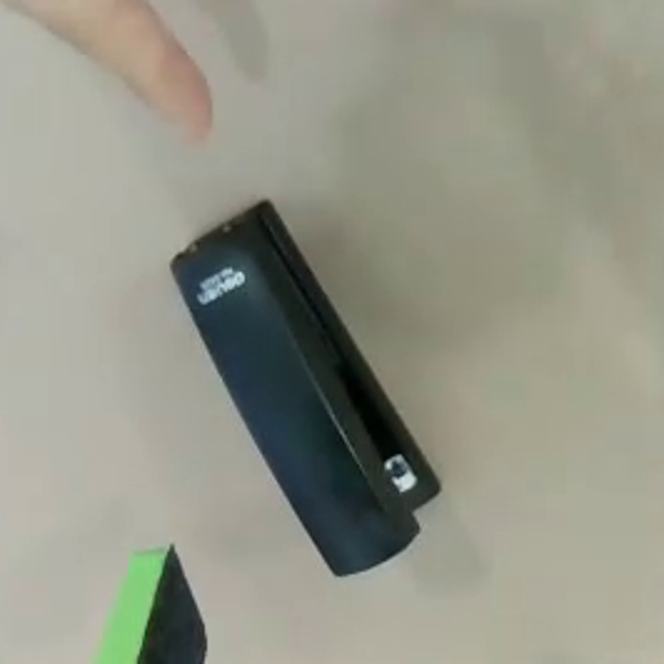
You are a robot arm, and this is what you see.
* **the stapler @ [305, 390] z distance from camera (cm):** 25.4
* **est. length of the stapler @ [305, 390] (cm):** 10.9
